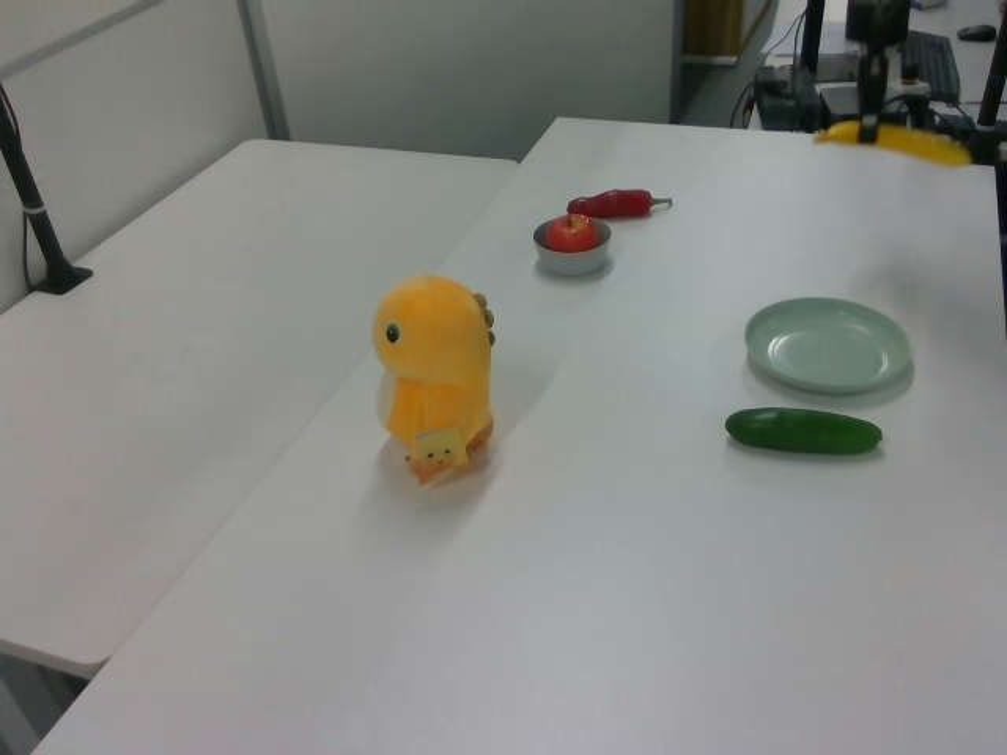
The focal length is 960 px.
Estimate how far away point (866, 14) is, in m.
1.181
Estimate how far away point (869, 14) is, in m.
1.178
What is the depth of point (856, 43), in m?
1.202
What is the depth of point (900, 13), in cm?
117.4
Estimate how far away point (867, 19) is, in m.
1.181
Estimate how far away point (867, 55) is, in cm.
119.6
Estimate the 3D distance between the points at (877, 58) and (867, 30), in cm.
3.7
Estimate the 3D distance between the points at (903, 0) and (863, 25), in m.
0.073
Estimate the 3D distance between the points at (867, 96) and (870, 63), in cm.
4.1
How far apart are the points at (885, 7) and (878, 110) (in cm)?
12.3
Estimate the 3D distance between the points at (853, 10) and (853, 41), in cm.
3.7
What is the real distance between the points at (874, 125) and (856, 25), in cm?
12.6
